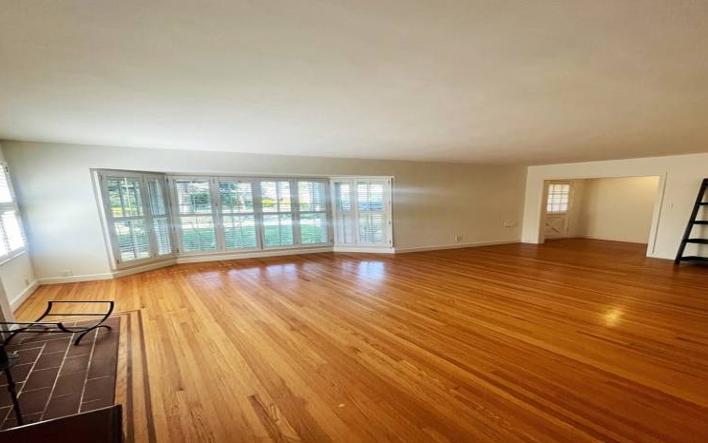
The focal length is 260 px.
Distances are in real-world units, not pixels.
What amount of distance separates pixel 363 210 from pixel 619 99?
468cm

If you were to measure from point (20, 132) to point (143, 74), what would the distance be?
3.21 m

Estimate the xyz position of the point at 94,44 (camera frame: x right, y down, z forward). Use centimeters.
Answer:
(-129, -89, 136)

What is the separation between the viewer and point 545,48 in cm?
134

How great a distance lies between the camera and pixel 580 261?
5.21 metres

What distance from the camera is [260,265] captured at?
538cm

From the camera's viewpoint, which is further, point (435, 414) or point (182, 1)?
point (435, 414)

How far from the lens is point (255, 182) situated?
582 cm

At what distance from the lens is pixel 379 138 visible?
358 centimetres

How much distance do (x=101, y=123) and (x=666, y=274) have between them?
830 centimetres

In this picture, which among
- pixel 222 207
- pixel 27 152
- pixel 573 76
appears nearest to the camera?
pixel 573 76

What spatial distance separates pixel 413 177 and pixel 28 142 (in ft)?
21.3

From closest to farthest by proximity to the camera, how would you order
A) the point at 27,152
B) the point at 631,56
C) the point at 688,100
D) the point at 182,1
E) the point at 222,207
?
the point at 182,1
the point at 631,56
the point at 688,100
the point at 27,152
the point at 222,207

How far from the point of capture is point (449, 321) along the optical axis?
2816 mm

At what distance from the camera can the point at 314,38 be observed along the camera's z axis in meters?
1.29

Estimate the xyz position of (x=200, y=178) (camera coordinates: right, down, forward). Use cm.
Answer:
(-307, -87, 539)

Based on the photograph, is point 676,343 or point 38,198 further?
point 38,198

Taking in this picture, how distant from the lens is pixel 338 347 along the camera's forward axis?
2.38 m

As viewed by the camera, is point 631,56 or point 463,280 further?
point 463,280

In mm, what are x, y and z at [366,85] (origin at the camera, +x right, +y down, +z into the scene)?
(94, -950, 1821)

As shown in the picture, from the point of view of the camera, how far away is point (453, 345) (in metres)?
2.36

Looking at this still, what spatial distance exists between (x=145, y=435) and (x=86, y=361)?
1315mm

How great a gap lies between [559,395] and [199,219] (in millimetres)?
6084
